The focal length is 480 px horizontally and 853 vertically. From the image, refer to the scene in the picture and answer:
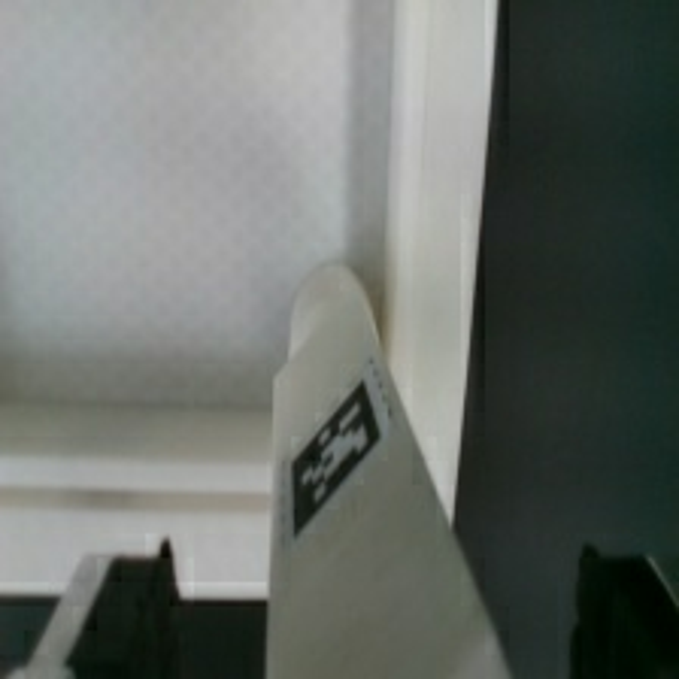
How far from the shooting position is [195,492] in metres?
0.16

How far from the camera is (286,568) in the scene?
0.09 meters

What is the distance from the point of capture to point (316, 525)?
9.2cm

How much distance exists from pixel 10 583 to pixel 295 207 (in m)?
0.12

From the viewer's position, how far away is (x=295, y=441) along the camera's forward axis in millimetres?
118

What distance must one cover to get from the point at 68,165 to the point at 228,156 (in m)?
0.05

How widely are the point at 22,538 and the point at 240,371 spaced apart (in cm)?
8.0

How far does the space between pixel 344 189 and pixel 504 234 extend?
0.212ft

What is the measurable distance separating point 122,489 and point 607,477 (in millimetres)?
198

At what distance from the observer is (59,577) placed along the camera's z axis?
0.17 m

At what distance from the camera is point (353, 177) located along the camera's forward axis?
0.17 meters

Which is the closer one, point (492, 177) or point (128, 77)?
point (128, 77)

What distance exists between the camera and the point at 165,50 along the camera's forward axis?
0.528 feet

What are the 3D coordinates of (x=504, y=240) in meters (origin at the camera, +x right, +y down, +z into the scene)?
(0.063, -0.020, 0.188)

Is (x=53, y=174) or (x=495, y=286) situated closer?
(x=53, y=174)

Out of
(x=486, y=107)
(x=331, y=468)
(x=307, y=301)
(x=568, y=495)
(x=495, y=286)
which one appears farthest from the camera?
(x=568, y=495)

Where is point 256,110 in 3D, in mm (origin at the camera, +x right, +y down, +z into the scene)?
(-31, -44, 167)

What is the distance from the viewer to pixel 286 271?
0.18m

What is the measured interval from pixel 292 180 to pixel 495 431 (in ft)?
0.34

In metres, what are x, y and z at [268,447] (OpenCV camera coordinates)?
(-0.027, 0.023, 0.170)

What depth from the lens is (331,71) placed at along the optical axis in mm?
167

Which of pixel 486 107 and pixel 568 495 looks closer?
pixel 486 107

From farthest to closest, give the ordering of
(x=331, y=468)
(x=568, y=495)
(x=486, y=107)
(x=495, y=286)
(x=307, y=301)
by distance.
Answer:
1. (x=568, y=495)
2. (x=495, y=286)
3. (x=307, y=301)
4. (x=486, y=107)
5. (x=331, y=468)
